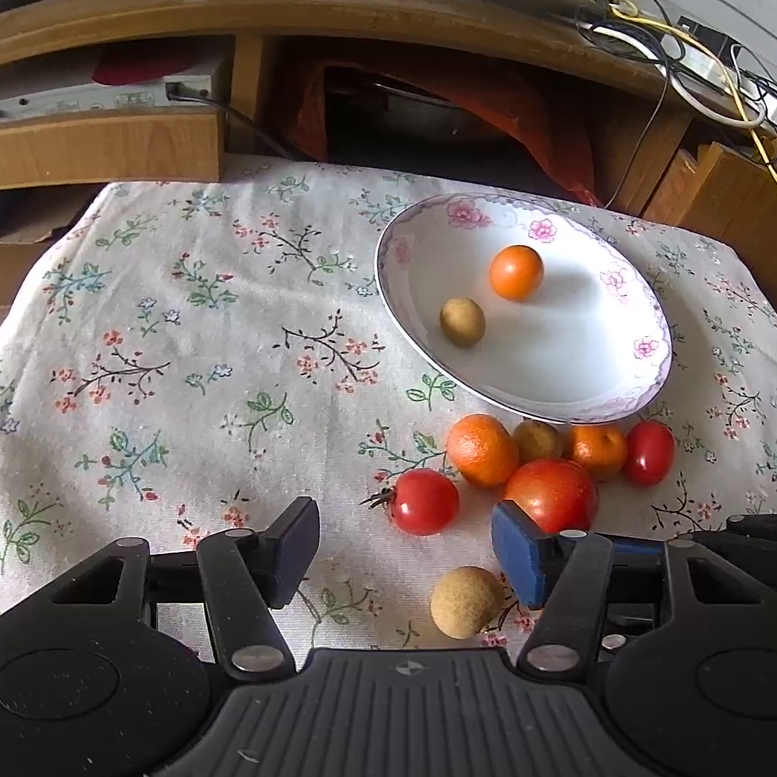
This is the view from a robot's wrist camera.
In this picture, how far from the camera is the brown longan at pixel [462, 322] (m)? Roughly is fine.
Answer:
0.26 meters from the camera.
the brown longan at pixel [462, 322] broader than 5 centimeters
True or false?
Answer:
False.
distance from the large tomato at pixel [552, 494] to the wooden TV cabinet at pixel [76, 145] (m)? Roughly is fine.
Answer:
roughly 0.39 meters
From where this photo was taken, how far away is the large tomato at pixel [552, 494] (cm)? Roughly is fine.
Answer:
That's 20 centimeters.
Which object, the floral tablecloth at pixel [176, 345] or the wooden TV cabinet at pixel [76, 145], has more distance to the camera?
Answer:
That's the wooden TV cabinet.
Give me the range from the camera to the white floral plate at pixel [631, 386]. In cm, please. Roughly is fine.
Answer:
Roughly 26 centimeters.
